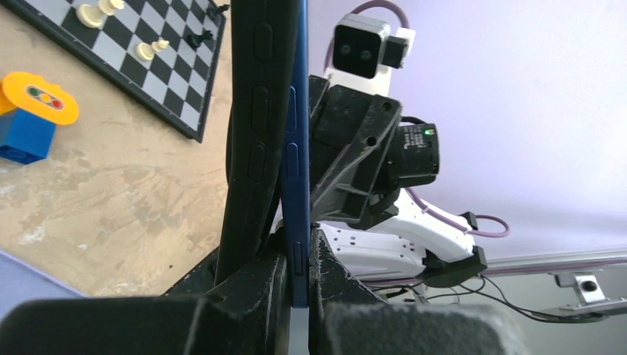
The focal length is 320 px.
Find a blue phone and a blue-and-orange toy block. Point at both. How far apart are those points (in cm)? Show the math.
Blue phone: pixel (294, 160), depth ≈ 9.1 cm
Blue-and-orange toy block: pixel (38, 106), depth ≈ 30.1 cm
Gap across the image ≈ 27.0 cm
Depth gap = 30.1 - 9.1 = 21.0 cm
Distance = √(gap across the image² + depth gap²) = √(27.0² + 21.0²) = 34.2 cm
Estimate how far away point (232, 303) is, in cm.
6.8
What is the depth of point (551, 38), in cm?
61.7
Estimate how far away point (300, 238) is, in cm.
10.5
